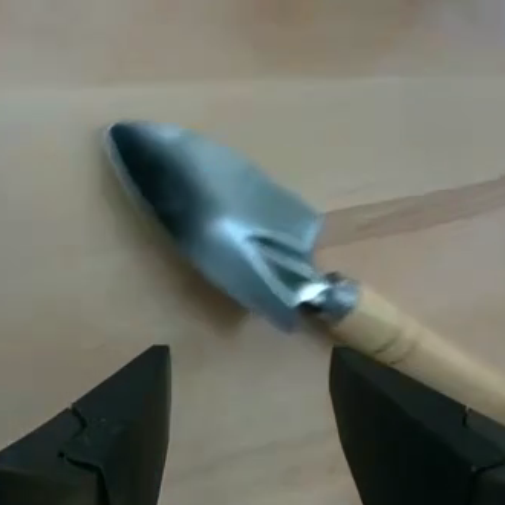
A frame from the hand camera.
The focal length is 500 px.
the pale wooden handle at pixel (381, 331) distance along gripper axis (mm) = 55
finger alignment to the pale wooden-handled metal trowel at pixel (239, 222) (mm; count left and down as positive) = 1, -22
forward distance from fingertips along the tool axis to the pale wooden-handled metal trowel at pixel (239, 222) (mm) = 43
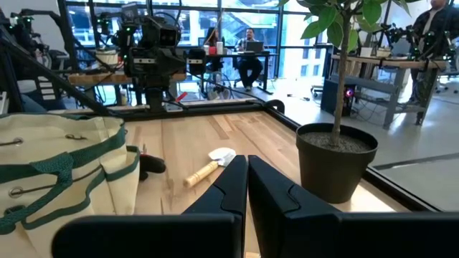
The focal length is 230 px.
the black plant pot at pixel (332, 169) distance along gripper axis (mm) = 198
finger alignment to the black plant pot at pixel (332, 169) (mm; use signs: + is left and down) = -138, 119
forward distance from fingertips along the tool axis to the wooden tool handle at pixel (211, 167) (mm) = 286
